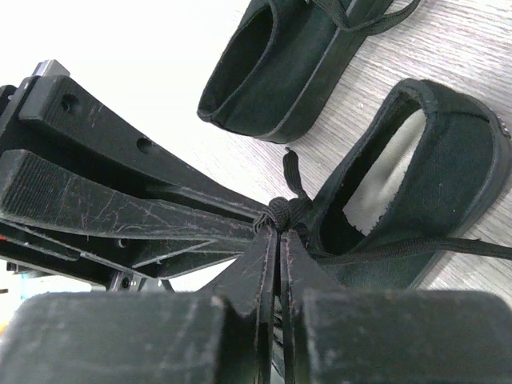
Query: To tow the pale insole at (365, 208) closer to the centre of the photo, which side of it should the rope be tied to, right or left?
Result: Left
Query: If this image were displayed normally, would the pale insole at (365, 208) show up on the right or left half?
Result: Right
